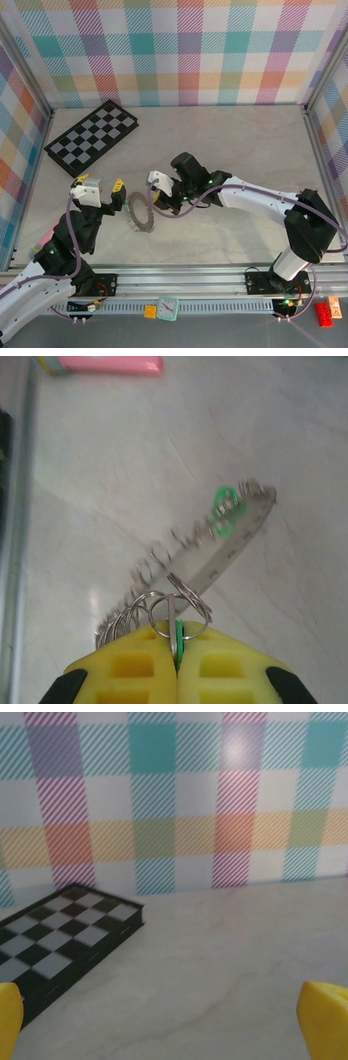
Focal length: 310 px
**Question:** The chessboard at [27, 945] is how far from the camera (cm)? Write numbers in words.
**Answer:** Forty-five centimetres.

**Question:** The plaid wall at [161, 788] is how far from the camera (cm)? Write numbers in words.
**Answer:** Sixty centimetres.

**Question:** Pixel [88, 895] is how far from the camera (cm)? Write numbers in words.
**Answer:** Fifty-nine centimetres.

**Question:** Pixel [209, 821] is how far from the camera (cm)? Write numbers in words.
**Answer:** Sixty-five centimetres.

**Question:** Pixel [227, 768] is how far from the camera (cm)? Write numbers in words.
**Answer:** Sixty-one centimetres.

**Question:** Pixel [90, 1039] is how far from the camera (cm)? Write numbers in words.
**Answer:** Thirty-six centimetres.

**Question:** Need depth of pixel [241, 899] from the camera. Give it in cm. Write numbers in words.
**Answer:** Sixty-six centimetres.

**Question:** What is the distance between the camera and pixel [8, 1012] (cm)? Write numbers in words.
**Answer:** Nine centimetres.

